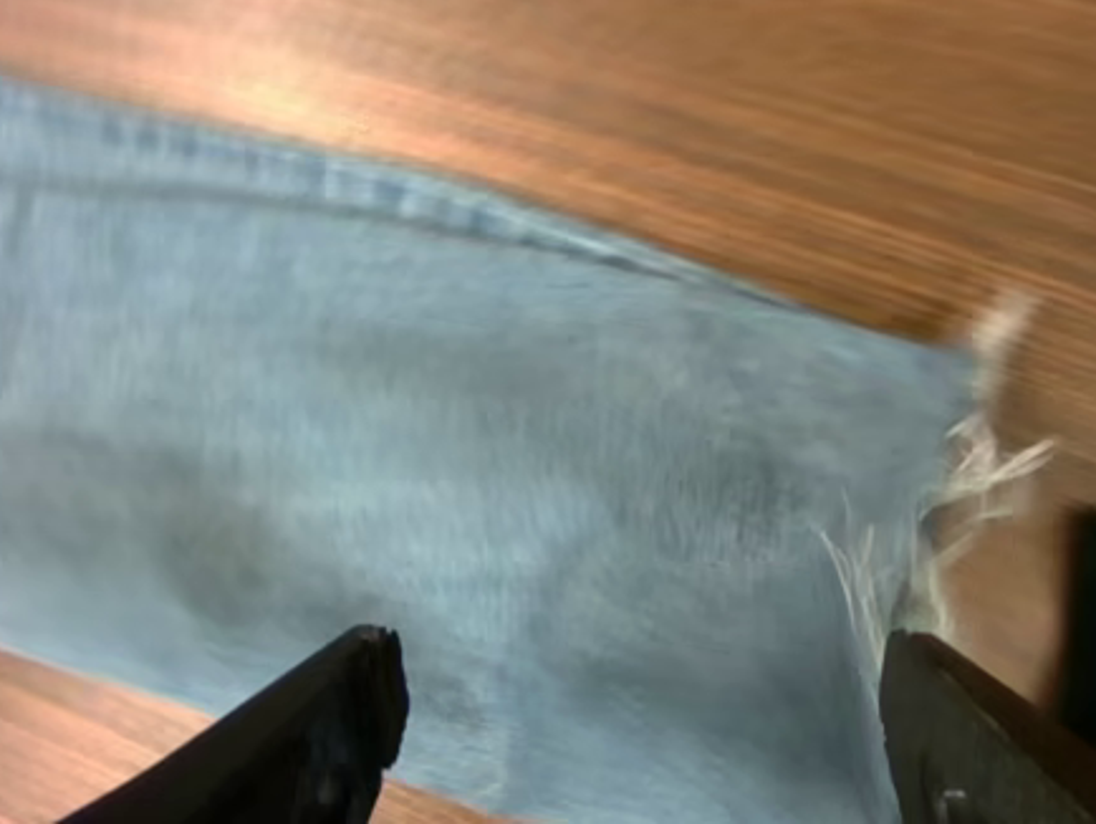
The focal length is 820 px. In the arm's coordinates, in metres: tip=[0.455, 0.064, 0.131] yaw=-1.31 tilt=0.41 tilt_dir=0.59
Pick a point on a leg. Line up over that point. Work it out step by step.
Leg: at (347, 420)
Going straight down, the gripper lands at: (710, 470)
Offset right in the picture ≈ -0.111 m
Offset up in the picture ≈ 0.011 m
Picture right, in the arm's axes = (cos(yaw), sin(yaw)) = (cos(-1.31), sin(-1.31)) = (0.258, -0.966)
Picture up, in the arm's axes = (-sin(yaw), cos(yaw)) = (0.966, 0.258)
Move = offset right × picture right + offset up × picture up = -0.111 × (0.258, -0.966) + 0.011 × (0.966, 0.258) = (-0.018, 0.110) m
Target = tip + move = (0.455, 0.064) + (-0.018, 0.110) = (0.437, 0.174) m
Distance to move = √((-0.018)² + 0.110²) = 0.111 m
Lined up before moving (within 0.02 m)? 0.111 ≥ 0.02, so no
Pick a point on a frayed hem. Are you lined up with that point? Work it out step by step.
Frayed hem: at (965, 484)
Going straight down, the gripper lands at: (710, 470)
Offset right in the picture ≈ 0.069 m
Offset up in the picture ≈ -0.001 m
Picture right, in the arm's axes = (cos(yaw), sin(yaw)) = (cos(-1.31), sin(-1.31)) = (0.258, -0.966)
Picture up, in the arm's axes = (-sin(yaw), cos(yaw)) = (0.966, 0.258)
Move = offset right × picture right + offset up × picture up = 0.069 × (0.258, -0.966) + (-0.001) × (0.966, 0.258) = (0.017, -0.067) m
Target = tip + move = (0.455, 0.064) + (0.017, -0.067) = (0.472, -0.003) m
Distance to move = √(0.017² + (-0.067)²) = 0.069 m
Lined up (within 0.02 m)? 0.069 ≥ 0.02, so no
